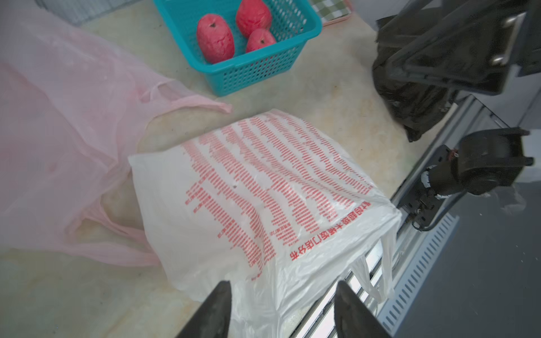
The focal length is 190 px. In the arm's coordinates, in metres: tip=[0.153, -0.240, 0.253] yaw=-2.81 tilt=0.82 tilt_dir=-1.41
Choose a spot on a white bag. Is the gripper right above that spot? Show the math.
White bag: at (263, 210)
Going straight down, the gripper lands at: (259, 266)
Error right in the image ≈ 0.004 m
Error up in the image ≈ 0.051 m
Image right, in the arm's axes = (cos(yaw), sin(yaw)) = (cos(-2.81), sin(-2.81)) = (-0.946, -0.326)
Image up, in the arm's axes = (-sin(yaw), cos(yaw)) = (0.326, -0.946)
Move = error right · image right + error up · image up = 0.004 · (-0.946, -0.326) + 0.051 · (0.326, -0.946) = (0.013, -0.050) m
Target = tip + move = (0.153, -0.240) + (0.013, -0.050) = (0.166, -0.290) m
Length of the move = √(0.013² + (-0.050)²) = 0.052 m
Lined up (within 0.02 m)? 0.052 ≥ 0.02, so no
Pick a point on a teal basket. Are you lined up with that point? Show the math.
Teal basket: at (230, 75)
Going straight down, the gripper lands at: (259, 266)
Error right in the image ≈ -0.052 m
Error up in the image ≈ 0.293 m
Image right, in the arm's axes = (cos(yaw), sin(yaw)) = (cos(-2.81), sin(-2.81)) = (-0.946, -0.326)
Image up, in the arm's axes = (-sin(yaw), cos(yaw)) = (0.326, -0.946)
Move = error right · image right + error up · image up = -0.052 · (-0.946, -0.326) + 0.293 · (0.326, -0.946) = (0.145, -0.260) m
Target = tip + move = (0.153, -0.240) + (0.145, -0.260) = (0.298, -0.500) m
Length of the move = √(0.145² + (-0.260)²) = 0.298 m
Lined up (within 0.02 m)? 0.298 ≥ 0.02, so no
